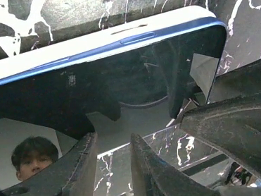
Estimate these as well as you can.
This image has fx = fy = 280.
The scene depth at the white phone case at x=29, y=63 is 11 centimetres.
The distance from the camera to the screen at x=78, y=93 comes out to 13 centimetres.
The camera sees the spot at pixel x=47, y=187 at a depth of 7 centimetres.
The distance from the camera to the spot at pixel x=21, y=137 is 12 centimetres.
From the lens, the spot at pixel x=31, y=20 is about 11 centimetres away.
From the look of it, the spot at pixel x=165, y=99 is 16 centimetres from the camera.
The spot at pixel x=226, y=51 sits 19 centimetres from the camera.
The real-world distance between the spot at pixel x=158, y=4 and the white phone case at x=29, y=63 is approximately 7 centimetres.
